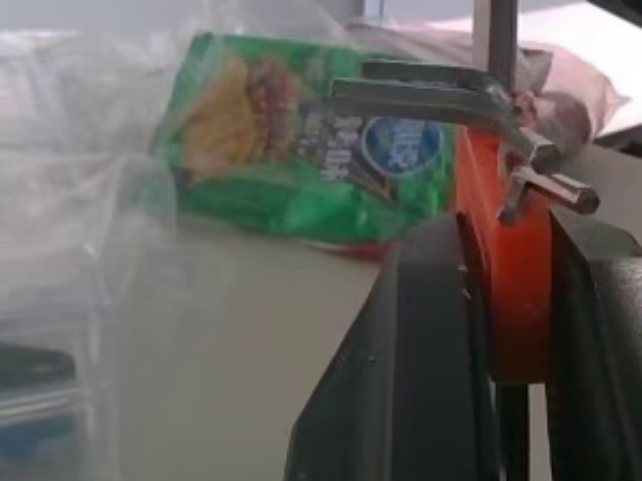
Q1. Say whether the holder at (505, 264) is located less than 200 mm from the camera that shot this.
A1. Yes.

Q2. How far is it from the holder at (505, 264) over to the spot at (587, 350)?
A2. 14 mm.

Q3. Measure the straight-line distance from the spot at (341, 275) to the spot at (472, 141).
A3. 390 mm.

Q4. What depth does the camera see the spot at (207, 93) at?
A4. 555 mm.

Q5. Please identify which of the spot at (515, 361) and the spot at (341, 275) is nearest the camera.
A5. The spot at (515, 361).

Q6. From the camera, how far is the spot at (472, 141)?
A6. 93 mm.

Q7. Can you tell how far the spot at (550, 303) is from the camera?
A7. 82 mm.

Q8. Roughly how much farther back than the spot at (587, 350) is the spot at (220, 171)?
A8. 454 mm.

